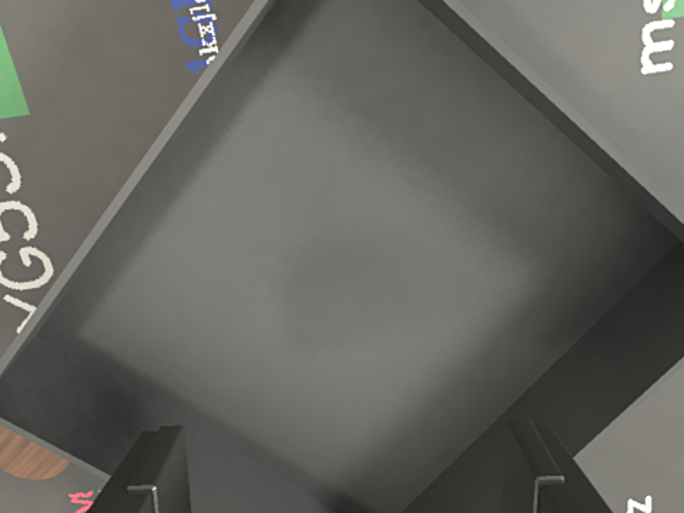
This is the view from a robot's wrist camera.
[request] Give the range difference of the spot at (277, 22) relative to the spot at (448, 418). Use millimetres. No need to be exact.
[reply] -58 mm.
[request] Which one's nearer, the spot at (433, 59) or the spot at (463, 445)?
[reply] The spot at (433, 59).
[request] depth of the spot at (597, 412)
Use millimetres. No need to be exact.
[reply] 213 mm.
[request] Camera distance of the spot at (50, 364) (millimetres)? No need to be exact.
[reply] 226 mm.
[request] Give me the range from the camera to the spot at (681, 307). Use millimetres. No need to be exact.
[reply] 210 mm.
